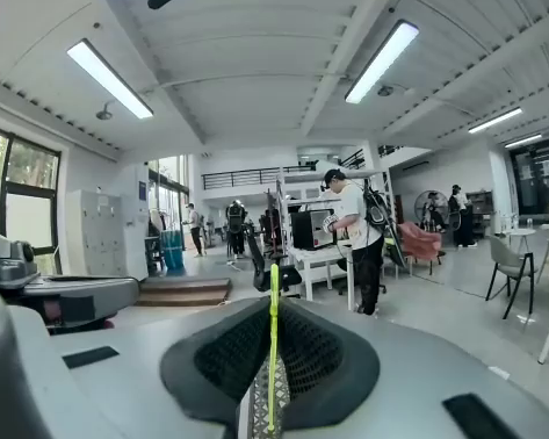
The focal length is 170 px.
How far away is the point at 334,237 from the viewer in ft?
6.980

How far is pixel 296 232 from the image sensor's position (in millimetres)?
2143

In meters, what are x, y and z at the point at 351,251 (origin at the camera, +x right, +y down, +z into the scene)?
(0.821, 0.347, 1.775)

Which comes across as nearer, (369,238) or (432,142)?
(369,238)

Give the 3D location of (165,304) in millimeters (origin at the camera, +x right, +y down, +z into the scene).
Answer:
(-1638, 1289, 2258)

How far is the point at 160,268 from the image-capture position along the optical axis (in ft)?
11.884

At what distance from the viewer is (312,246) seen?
1957mm

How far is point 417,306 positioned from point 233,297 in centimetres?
244.2

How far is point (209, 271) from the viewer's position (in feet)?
11.218

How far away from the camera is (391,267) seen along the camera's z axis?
2.750m

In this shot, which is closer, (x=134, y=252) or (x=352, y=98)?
(x=352, y=98)

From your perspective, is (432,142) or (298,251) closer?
(298,251)

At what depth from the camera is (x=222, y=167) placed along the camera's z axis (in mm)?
4853

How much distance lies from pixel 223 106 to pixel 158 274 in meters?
3.400

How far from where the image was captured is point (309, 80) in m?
1.809

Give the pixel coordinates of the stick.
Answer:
(273, 348)

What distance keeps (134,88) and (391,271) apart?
451.9 centimetres

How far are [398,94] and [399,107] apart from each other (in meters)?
0.421
